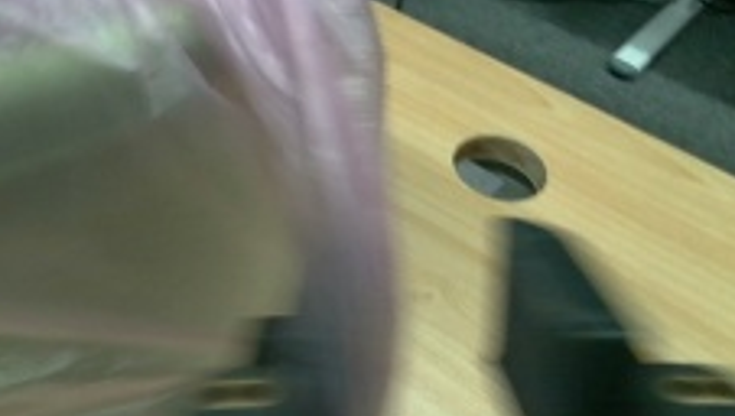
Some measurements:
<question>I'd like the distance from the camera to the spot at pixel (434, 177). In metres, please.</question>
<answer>0.360 m</answer>
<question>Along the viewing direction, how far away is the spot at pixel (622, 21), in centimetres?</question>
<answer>175.3 cm</answer>
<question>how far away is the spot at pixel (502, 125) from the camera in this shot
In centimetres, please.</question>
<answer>39.5 cm</answer>
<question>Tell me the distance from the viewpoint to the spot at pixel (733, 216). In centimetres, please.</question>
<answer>36.6 cm</answer>
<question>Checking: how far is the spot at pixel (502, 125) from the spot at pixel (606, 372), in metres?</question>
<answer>0.328 m</answer>
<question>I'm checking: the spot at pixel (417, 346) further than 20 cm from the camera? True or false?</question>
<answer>True</answer>
